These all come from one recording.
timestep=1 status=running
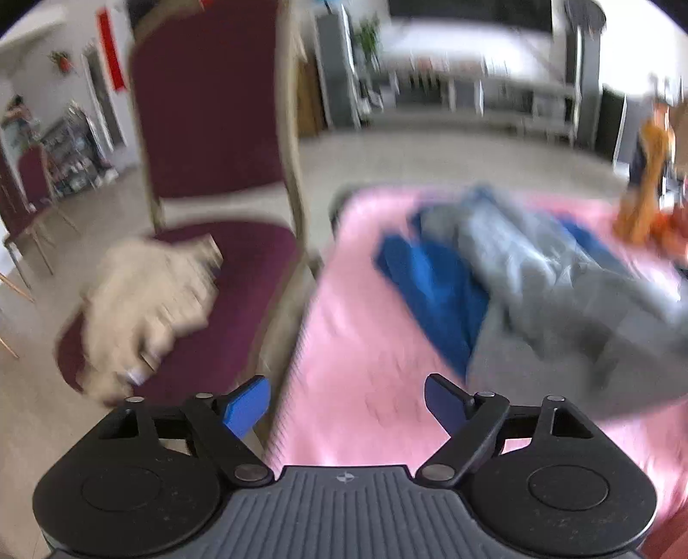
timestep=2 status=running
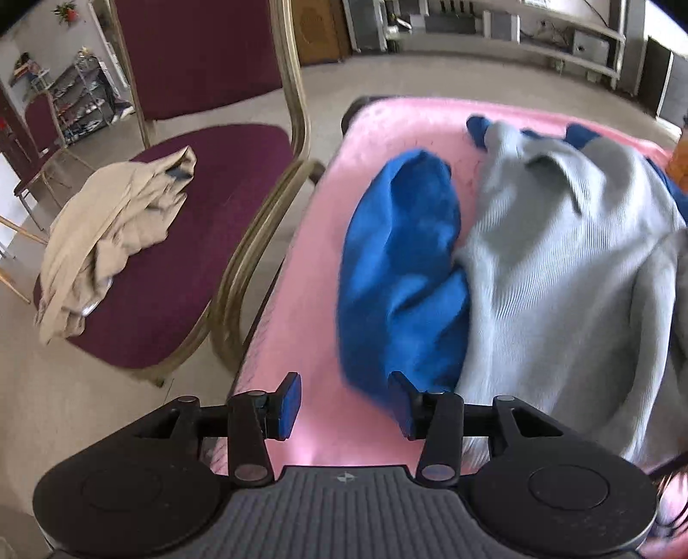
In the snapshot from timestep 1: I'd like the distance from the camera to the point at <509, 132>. Roughly 194.3 cm.
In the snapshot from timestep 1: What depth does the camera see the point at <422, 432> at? Roughly 30.6 cm.
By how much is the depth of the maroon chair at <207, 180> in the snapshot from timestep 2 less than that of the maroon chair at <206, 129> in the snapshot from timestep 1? 15.4 cm.
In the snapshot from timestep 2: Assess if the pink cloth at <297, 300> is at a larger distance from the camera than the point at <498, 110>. Nope.
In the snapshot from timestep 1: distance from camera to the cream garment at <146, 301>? Roughly 30.7 cm.
